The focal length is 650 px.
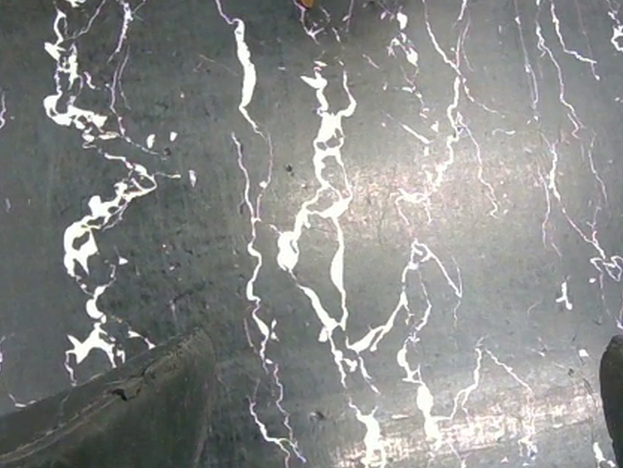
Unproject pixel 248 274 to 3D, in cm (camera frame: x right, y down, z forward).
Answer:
(-3.2, 2.2, 35.5)

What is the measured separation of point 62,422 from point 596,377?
0.330m

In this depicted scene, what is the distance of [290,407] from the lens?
347mm

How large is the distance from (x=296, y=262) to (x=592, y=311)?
173 millimetres

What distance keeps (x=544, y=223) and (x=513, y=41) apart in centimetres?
10.9

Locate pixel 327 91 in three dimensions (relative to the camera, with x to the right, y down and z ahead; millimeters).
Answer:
(11, -78, 367)

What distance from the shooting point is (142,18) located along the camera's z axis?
0.369m

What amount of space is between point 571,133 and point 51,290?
298mm

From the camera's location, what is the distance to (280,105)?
366mm

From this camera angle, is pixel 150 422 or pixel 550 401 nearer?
pixel 150 422

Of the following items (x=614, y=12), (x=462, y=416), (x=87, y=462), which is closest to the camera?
(x=87, y=462)

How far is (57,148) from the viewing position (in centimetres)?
36.0

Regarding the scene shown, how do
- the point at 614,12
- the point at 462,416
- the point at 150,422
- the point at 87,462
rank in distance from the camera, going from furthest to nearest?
the point at 614,12
the point at 462,416
the point at 150,422
the point at 87,462

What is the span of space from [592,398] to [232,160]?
0.244m

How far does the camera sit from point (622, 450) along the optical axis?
0.124 meters

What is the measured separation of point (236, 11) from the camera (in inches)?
14.60

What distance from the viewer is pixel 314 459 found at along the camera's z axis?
0.344 m

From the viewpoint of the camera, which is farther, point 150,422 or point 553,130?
point 553,130

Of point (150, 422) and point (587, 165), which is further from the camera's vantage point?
point (587, 165)

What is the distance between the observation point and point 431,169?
0.363 m

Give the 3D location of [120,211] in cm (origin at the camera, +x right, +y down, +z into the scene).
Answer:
(-9.7, -1.1, 35.7)

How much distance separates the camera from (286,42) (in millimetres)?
370

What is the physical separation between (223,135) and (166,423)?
0.838ft
